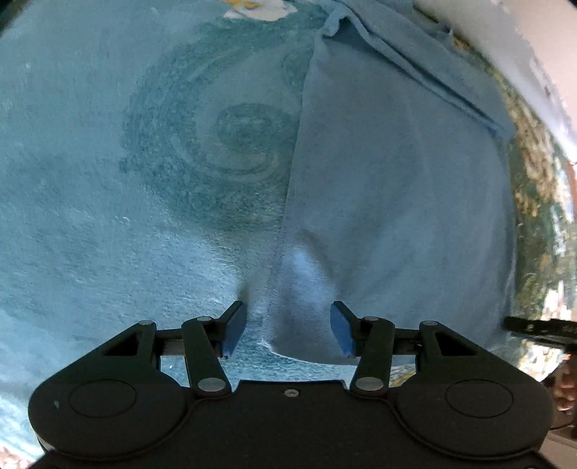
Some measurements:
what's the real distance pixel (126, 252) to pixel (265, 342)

About 4.0 inches

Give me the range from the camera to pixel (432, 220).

About 8.3 inches

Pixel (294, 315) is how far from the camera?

About 6.6 inches

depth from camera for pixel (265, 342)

About 6.2 inches

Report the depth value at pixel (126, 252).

About 5.6 inches

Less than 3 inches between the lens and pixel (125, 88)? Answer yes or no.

No

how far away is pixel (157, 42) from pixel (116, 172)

About 4.9 inches

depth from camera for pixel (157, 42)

About 6.3 inches

